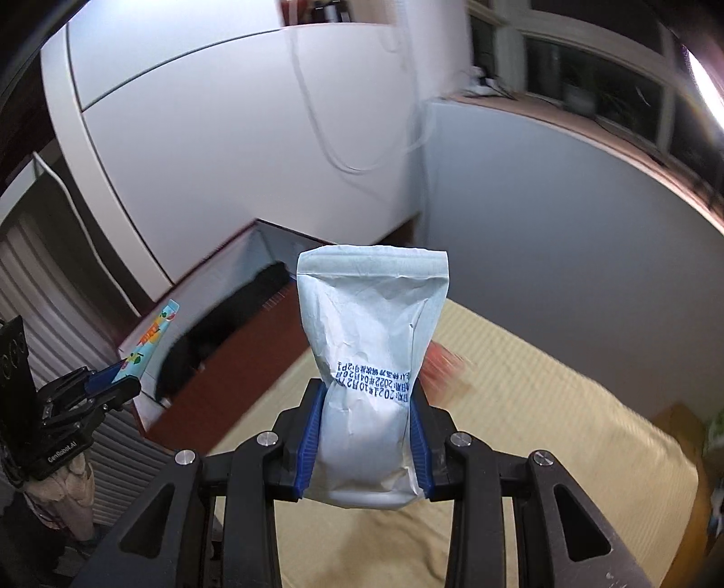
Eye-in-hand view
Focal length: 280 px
(1) Is the gap between the camera and the beige cloth at (521, 407) smaller than 440 mm?
Solution: Yes.
(2) Is the gap between the camera and the spot at pixel (477, 347) smaller than 100 mm?
Solution: No.
(3) Is the gap between the camera and the pale blue crumpled soft pouch at (371, 326) smaller than 200 mm?
Solution: Yes.
(4) Is the gap between the camera and the spot at pixel (477, 508) smaller than 20 mm?
Solution: No.
